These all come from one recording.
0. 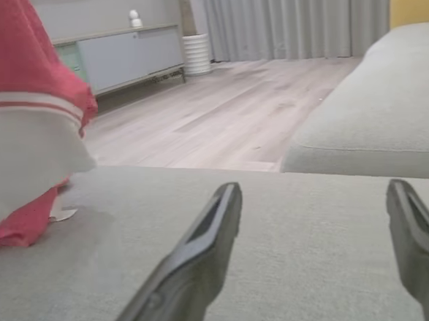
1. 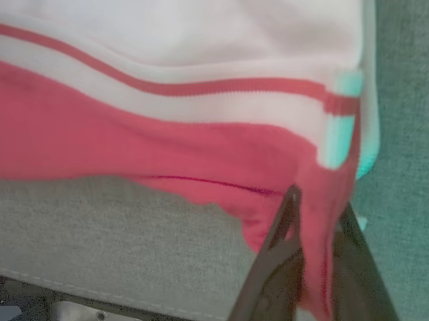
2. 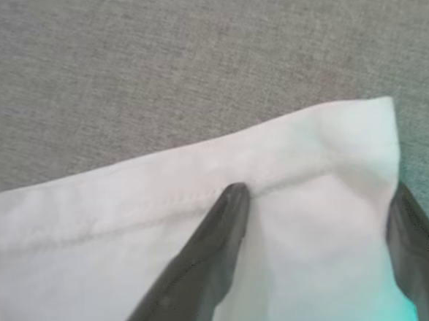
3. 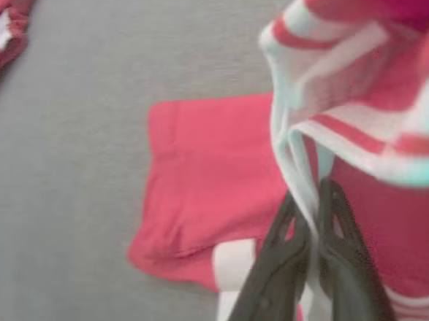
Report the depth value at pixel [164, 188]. Maybe 0.9 ft.
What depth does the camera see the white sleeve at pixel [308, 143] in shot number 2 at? Estimated at 0.3 ft.
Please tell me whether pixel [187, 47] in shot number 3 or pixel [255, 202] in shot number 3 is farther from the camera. Pixel [187, 47] in shot number 3, it's more distant.
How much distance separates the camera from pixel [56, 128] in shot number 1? I'd say 0.5 ft.
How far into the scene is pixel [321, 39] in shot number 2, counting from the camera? About 0.3 ft.
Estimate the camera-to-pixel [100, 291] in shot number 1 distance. Looks like 0.6 ft.
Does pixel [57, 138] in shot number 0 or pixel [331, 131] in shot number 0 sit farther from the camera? Pixel [331, 131] in shot number 0 is further.
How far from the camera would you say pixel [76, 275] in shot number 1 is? Around 0.6 ft.
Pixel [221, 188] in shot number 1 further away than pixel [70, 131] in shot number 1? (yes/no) No.
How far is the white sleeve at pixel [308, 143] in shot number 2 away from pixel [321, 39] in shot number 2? approx 0.1 ft
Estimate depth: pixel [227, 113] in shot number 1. About 0.4 ft.
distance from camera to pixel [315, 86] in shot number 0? I'd estimate 8.4 ft.
